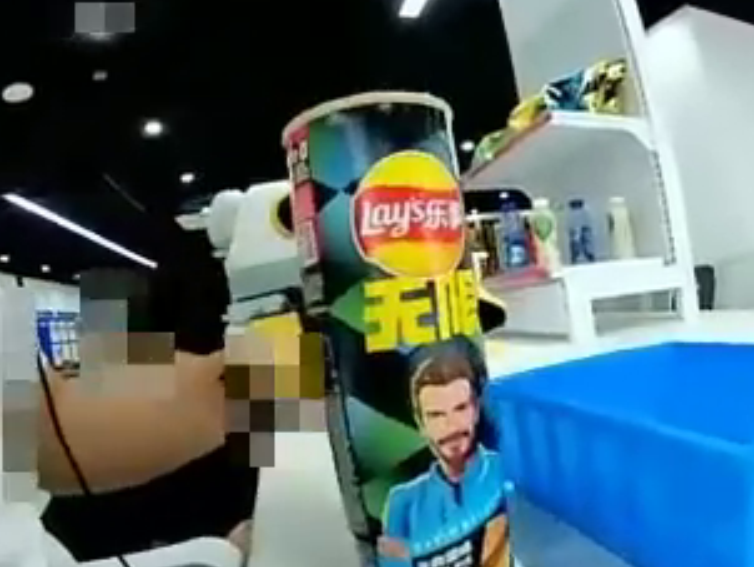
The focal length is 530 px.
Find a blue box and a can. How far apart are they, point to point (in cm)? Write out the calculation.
Blue box: at (725, 468), depth ≈ 14.9 cm
Can: at (375, 193), depth ≈ 16.5 cm
Difference in the image plane ≈ 14.3 cm
Depth difference = 16.5 - 14.9 = 1.6 cm
Straight-line distance = √(difference in the image plane² + depth difference²) = √(14.3² + 1.6²) = 14.4 cm
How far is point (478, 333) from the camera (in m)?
0.185
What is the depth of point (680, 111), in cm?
266.7
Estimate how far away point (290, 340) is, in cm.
19.1
